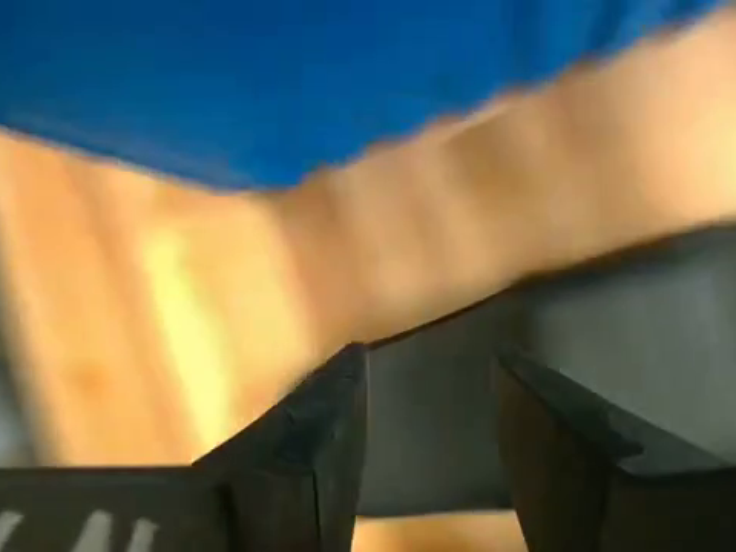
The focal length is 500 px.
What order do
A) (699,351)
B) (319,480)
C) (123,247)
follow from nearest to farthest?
1. (319,480)
2. (699,351)
3. (123,247)

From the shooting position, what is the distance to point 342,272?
25.1 centimetres

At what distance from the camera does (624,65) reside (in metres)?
0.215

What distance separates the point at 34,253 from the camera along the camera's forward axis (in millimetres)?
299

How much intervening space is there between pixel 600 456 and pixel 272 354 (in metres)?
0.219

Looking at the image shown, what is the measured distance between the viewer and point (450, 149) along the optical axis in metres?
0.236

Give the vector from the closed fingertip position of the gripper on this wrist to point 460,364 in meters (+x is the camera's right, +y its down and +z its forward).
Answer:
(0.030, 0.024, 0.127)

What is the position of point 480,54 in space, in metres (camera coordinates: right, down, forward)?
(0.042, -0.083, 0.183)

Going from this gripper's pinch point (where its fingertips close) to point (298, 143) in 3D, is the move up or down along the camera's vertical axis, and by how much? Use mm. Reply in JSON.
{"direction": "up", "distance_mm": 74}

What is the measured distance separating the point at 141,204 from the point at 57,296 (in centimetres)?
7.9

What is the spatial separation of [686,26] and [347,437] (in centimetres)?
23.5

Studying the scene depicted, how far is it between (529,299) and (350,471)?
16.6cm

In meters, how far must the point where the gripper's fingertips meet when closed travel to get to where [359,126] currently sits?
0.135

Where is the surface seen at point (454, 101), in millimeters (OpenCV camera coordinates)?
(38, -77, 218)

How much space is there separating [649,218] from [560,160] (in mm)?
46

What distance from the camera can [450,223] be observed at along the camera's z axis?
9.30 inches

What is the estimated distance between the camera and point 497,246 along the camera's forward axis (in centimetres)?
23.0

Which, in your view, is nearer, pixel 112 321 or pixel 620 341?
pixel 620 341

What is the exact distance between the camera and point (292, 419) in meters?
0.070

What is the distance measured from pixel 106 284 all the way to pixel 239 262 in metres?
0.086

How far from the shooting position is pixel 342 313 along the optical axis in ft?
0.825

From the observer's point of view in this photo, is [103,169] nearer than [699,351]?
No

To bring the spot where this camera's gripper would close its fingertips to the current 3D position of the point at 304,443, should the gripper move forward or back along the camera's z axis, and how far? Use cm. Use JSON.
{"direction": "back", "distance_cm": 4.6}

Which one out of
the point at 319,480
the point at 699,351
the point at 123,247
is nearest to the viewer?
the point at 319,480

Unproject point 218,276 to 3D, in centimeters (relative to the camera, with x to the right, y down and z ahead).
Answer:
(-8.0, 0.0, 26.9)

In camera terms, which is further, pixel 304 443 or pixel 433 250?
pixel 433 250

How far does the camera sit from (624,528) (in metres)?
0.054
